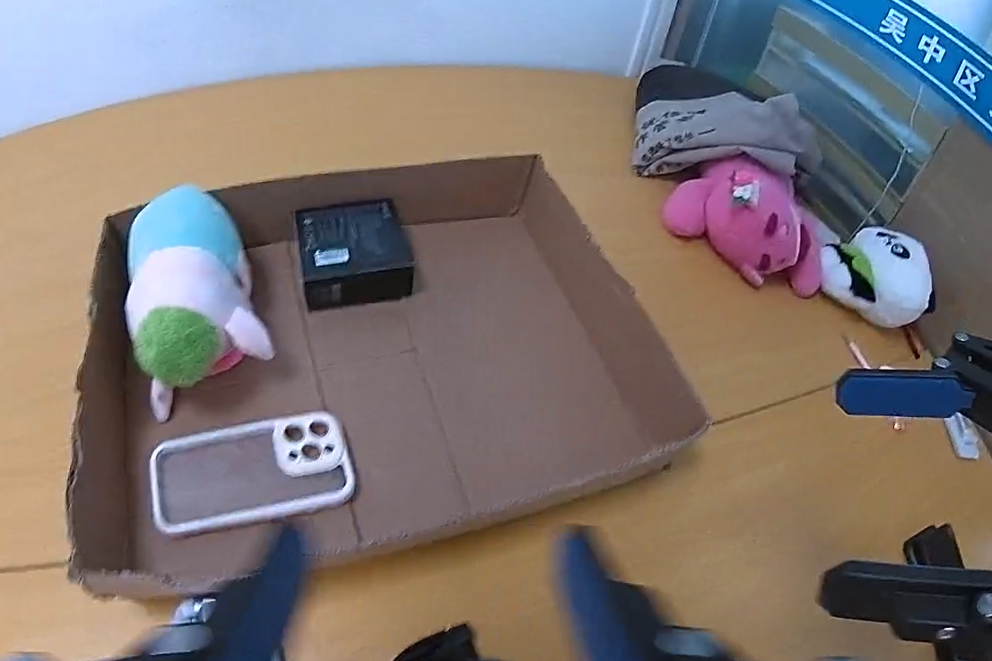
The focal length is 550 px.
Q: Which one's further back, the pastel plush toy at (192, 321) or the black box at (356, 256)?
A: The black box
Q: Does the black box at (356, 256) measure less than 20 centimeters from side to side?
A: Yes
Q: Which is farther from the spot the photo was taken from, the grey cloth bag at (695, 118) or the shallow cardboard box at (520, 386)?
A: The grey cloth bag
